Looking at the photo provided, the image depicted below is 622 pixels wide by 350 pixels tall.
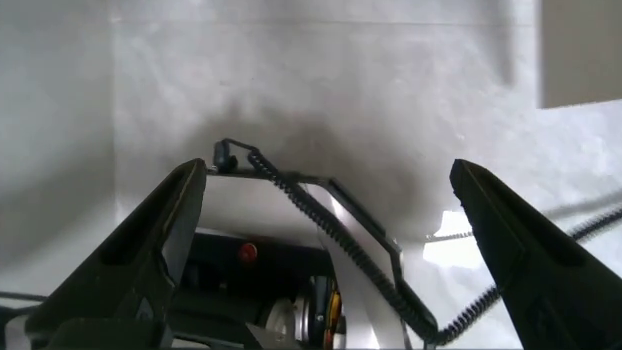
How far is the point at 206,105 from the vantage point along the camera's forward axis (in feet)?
2.46

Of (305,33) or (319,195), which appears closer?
(319,195)

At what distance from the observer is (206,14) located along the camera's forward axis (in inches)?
28.73

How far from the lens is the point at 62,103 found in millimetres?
681

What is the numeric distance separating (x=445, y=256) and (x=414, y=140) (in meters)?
0.24

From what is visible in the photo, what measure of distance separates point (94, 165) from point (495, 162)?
0.89 metres

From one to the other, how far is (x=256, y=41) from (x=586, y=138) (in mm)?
657

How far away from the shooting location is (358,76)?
658mm

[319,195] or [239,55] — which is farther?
[239,55]

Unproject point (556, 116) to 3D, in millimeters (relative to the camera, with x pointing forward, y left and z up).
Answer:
(586, -439, 105)

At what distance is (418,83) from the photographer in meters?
0.63

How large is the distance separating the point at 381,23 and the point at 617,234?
574 millimetres

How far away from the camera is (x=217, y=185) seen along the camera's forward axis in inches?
19.48

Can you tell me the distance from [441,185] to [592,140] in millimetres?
261

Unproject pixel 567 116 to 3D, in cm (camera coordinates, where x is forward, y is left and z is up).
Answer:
(58.1, -45.5, 10.4)

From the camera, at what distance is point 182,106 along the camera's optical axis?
2.515ft

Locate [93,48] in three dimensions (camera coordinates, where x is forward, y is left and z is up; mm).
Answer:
(730, 494, 288)

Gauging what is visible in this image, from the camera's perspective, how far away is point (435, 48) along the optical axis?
24.32 inches

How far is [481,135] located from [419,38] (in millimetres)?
218

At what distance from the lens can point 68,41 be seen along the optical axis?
2.214 ft

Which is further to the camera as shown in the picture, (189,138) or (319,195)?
(189,138)
